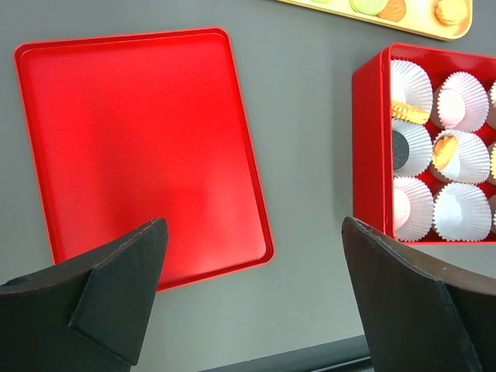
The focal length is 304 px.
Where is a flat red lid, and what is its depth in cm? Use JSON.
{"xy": [140, 148], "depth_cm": 29.7}
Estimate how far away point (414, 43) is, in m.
0.38
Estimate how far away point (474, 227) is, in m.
0.35
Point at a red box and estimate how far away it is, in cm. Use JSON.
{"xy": [368, 148], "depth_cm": 31.8}
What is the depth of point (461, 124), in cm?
36.7
